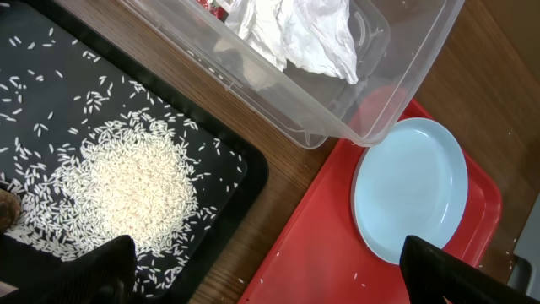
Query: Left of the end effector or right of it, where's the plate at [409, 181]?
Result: right
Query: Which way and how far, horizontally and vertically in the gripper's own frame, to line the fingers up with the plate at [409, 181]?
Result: 18.4cm right, 12.0cm down
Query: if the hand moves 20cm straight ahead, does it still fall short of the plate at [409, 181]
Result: Yes
